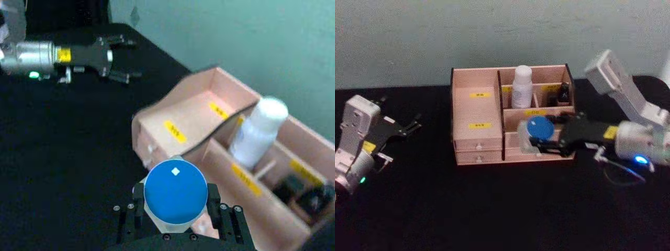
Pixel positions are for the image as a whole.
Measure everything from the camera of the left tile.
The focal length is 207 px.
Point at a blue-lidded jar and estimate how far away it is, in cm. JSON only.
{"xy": [175, 185], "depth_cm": 15.3}
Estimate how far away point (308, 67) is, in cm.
37.6
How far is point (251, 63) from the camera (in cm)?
46.4
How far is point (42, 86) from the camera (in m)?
0.508
